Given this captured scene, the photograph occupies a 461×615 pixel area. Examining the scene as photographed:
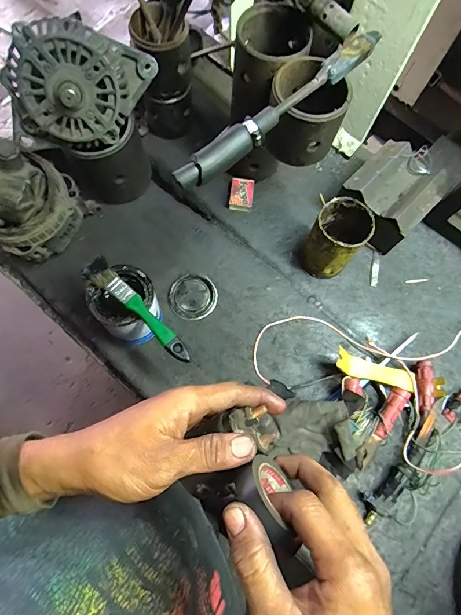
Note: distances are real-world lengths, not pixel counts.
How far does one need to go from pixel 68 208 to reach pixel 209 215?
0.219 m

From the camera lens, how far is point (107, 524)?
306mm

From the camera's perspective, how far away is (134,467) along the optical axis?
23.6 cm

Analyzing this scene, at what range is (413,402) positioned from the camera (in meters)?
0.515

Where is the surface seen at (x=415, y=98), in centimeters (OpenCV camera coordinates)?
(49.2, -55.5, 96.9)

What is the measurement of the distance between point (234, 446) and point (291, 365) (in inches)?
12.16

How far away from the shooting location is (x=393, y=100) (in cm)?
101.2

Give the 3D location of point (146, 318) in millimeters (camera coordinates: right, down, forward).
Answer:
(-104, 14, 448)

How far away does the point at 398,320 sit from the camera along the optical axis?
0.572 meters

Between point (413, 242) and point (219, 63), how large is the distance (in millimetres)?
500

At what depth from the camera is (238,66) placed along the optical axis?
17.54 inches

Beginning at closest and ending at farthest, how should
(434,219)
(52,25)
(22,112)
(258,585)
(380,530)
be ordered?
(258,585)
(52,25)
(22,112)
(380,530)
(434,219)

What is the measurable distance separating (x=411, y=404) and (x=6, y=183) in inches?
24.17

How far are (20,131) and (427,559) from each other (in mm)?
764

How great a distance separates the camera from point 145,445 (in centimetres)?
24.3

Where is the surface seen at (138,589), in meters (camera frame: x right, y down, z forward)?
(-0.069, 0.212, 0.274)

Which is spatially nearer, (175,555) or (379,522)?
(175,555)

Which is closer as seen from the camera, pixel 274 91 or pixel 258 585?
pixel 258 585

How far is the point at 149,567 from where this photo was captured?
0.303 m

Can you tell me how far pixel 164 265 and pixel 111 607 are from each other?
447mm

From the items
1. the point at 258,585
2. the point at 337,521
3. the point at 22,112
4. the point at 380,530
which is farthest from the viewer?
the point at 380,530

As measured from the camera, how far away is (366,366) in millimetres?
522

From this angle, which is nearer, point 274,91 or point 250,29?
point 274,91
